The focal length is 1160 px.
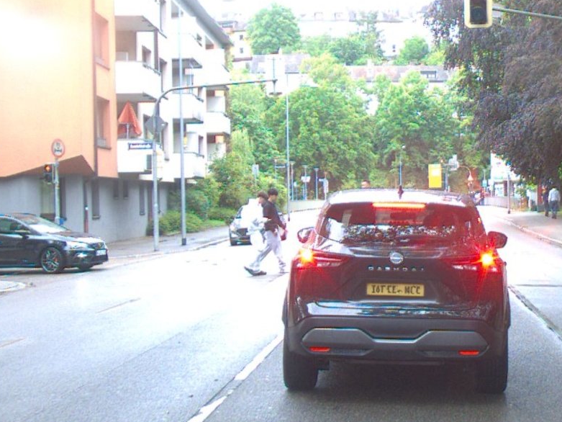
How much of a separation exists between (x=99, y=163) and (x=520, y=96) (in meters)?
28.8

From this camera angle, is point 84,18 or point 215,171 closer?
point 84,18

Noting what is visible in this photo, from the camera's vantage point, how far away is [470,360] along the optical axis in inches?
343

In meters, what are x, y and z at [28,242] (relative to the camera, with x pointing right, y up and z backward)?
(-6.11, -0.72, -29.58)

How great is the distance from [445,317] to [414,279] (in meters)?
0.36

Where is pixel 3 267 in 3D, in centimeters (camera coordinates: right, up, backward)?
(-682, -133, -3005)

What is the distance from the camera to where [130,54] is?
4854 centimetres

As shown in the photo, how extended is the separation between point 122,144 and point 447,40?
28.5m

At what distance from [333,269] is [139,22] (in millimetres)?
38083

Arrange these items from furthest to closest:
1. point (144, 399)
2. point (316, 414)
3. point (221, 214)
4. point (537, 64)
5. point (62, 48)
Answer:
1. point (221, 214)
2. point (537, 64)
3. point (62, 48)
4. point (144, 399)
5. point (316, 414)

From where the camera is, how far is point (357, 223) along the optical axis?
8794 mm

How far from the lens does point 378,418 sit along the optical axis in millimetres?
8349

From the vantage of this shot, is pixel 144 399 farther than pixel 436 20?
No

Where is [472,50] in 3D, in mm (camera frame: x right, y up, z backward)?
(11000, 8826, -66355)

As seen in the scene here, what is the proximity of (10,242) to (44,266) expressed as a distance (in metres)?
2.86

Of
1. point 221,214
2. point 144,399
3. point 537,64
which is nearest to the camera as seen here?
point 144,399

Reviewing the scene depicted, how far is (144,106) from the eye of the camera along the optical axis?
49758mm

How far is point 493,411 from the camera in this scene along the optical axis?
27.9ft

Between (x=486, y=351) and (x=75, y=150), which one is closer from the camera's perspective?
(x=486, y=351)

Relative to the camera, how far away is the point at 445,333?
28.3 feet

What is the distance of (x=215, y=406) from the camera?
879 centimetres

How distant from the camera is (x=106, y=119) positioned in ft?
142

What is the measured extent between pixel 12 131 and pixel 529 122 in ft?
90.6
